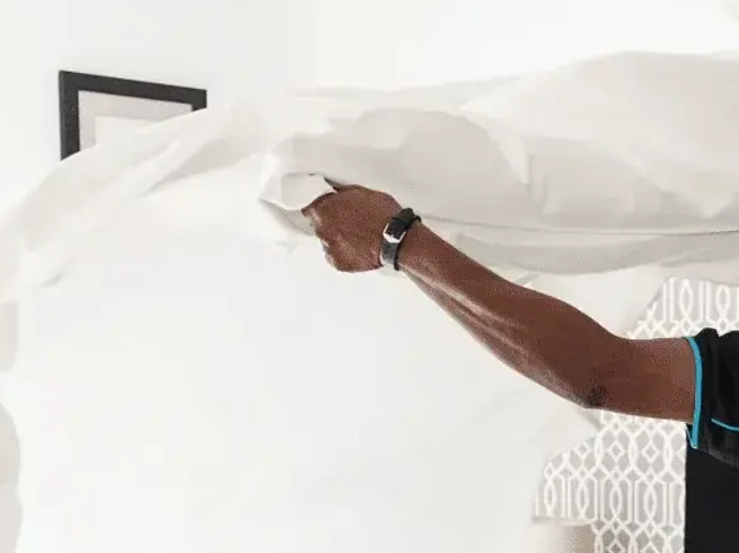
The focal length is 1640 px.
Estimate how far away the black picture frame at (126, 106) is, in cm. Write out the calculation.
Edges: (58, 109), (207, 104)
Physical size ~ 37.8 cm
Size in pixels = sqrt((207 - 58)**2 + (109 - 104)**2) = 149 px
Distance from the camera = focal length * physical size / size in pixels = 1640 * 37.8 / 149 = 416.1 cm
